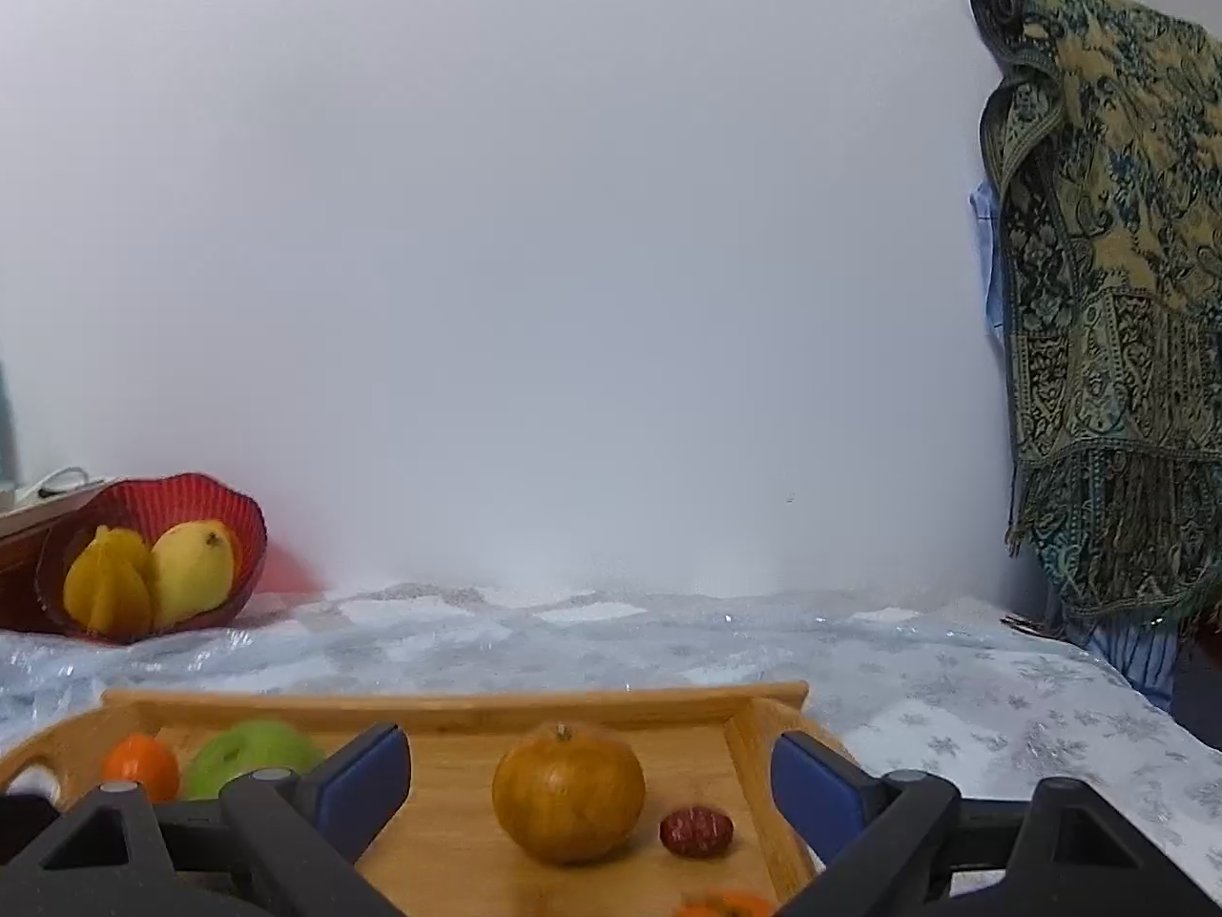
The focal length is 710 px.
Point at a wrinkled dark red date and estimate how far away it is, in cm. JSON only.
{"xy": [698, 831], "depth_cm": 23.9}
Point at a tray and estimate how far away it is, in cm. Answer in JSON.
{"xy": [445, 862], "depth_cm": 24.7}
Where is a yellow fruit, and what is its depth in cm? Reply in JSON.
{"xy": [196, 555], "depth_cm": 48.6}
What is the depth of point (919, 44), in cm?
51.7
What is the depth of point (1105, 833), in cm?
7.0
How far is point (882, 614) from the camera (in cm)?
53.7
